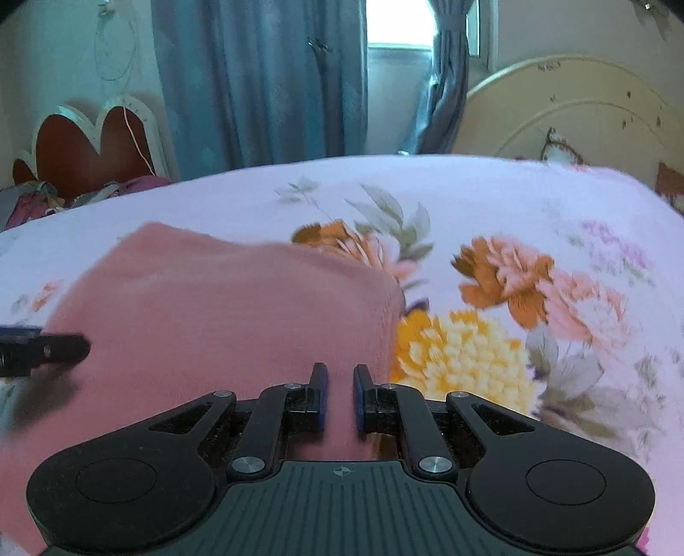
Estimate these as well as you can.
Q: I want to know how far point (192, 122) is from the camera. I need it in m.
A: approximately 1.079 m
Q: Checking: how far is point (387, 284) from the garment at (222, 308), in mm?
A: approximately 101 mm
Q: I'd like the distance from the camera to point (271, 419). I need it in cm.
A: approximately 7.5 cm
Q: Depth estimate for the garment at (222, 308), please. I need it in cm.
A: approximately 17.9 cm
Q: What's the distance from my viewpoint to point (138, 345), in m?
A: approximately 0.162 m
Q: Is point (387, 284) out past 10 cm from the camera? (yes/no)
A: yes
